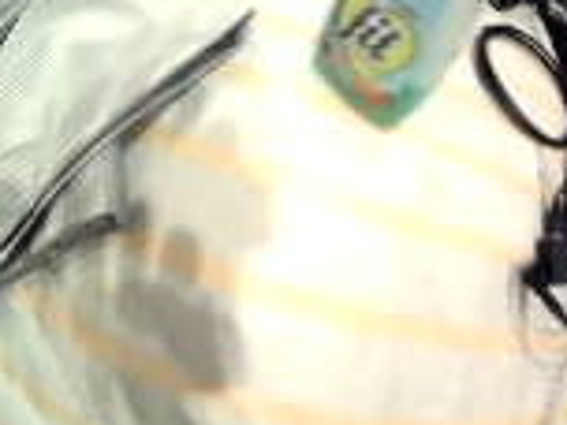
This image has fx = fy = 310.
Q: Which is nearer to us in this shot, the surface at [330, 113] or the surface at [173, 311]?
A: surface at [173, 311]
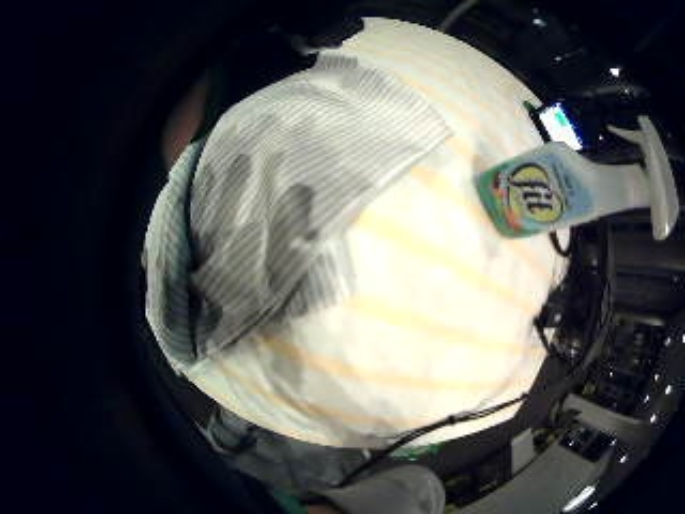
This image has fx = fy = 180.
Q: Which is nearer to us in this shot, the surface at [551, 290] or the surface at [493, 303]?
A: surface at [493, 303]
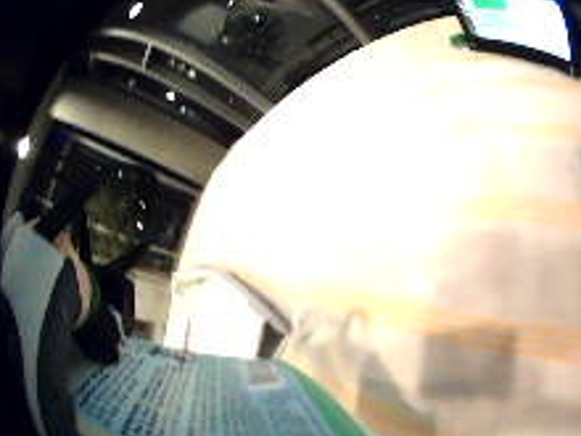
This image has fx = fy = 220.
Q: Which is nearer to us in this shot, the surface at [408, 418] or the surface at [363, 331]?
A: surface at [408, 418]
